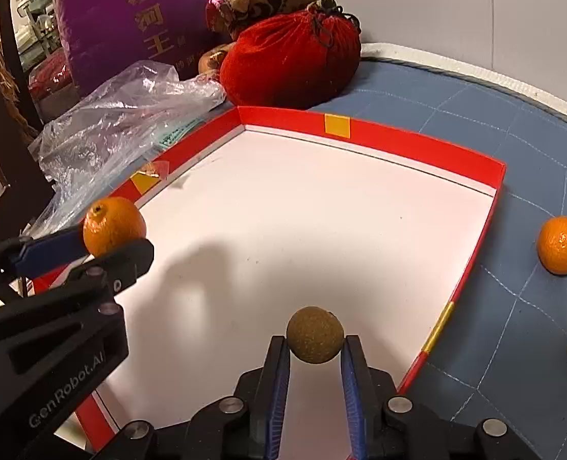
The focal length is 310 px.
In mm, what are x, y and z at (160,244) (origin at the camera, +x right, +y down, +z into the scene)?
(-92, 9, 223)

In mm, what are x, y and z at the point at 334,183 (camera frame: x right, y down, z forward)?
(36, -34, 223)

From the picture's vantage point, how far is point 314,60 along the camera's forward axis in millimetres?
290

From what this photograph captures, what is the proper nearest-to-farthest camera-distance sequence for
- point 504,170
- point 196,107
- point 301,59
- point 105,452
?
point 105,452
point 504,170
point 301,59
point 196,107

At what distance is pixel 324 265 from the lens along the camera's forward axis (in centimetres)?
17.3

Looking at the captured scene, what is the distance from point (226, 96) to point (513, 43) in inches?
13.98

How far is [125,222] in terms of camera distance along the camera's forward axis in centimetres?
13.9

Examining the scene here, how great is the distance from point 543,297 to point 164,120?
0.382 m

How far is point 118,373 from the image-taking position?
153 mm

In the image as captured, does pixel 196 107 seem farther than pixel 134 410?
Yes

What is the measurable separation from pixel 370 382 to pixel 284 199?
15.8 centimetres

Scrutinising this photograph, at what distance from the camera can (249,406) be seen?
7.8 cm

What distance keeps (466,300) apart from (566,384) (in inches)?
2.98

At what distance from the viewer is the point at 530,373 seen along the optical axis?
105mm

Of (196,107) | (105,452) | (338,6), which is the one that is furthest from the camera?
(338,6)

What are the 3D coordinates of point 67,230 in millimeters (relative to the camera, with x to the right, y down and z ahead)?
(-114, -3, 137)

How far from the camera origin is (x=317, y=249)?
0.599 ft

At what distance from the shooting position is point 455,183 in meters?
0.192

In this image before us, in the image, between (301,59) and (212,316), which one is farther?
(301,59)

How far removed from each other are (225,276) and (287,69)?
226 millimetres

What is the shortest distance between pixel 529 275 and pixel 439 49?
0.351 meters

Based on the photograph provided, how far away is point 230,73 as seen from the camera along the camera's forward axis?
33.0 centimetres

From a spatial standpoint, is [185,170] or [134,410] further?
[185,170]
